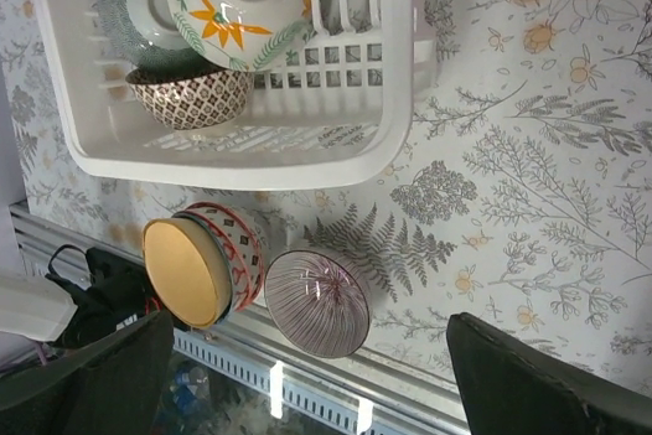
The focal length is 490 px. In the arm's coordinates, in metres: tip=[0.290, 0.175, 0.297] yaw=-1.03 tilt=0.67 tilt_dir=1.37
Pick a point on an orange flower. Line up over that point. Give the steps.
Orange flower: at (217, 22)
Going straight down, the gripper lands at: (497, 107)
Gap right in the image ≈ -0.181 m
Gap up in the image ≈ 0.061 m
Image right, in the arm's axes = (cos(yaw), sin(yaw)) = (cos(-1.03), sin(-1.03)) = (0.515, -0.857)
Image up, in the arm's axes = (-sin(yaw), cos(yaw)) = (0.857, 0.515)
Move = gap right × image right + gap up × image up = -0.181 × (0.515, -0.857) + 0.061 × (0.857, 0.515) = (-0.041, 0.187) m
Target = tip + move = (0.290, 0.175) + (-0.041, 0.187) = (0.249, 0.362) m
Length of the move = √((-0.041)² + 0.187²) = 0.191 m
Lined up to begin with (within 0.02 m)? 0.191 ≥ 0.02, so no
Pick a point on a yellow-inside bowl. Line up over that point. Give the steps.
Yellow-inside bowl: at (184, 259)
Going straight down, the gripper lands at: (497, 107)
Gap right in the image ≈ -0.237 m
Gap up in the image ≈ -0.146 m
Image right, in the arm's axes = (cos(yaw), sin(yaw)) = (cos(-1.03), sin(-1.03)) = (0.515, -0.857)
Image up, in the arm's axes = (-sin(yaw), cos(yaw)) = (0.857, 0.515)
Move = gap right × image right + gap up × image up = -0.237 × (0.515, -0.857) + (-0.146) × (0.857, 0.515) = (-0.247, 0.128) m
Target = tip + move = (0.290, 0.175) + (-0.247, 0.128) = (0.043, 0.303) m
Length of the move = √((-0.247)² + 0.128²) = 0.278 m
Lined up to begin with (within 0.02 m)? 0.278 ≥ 0.02, so no
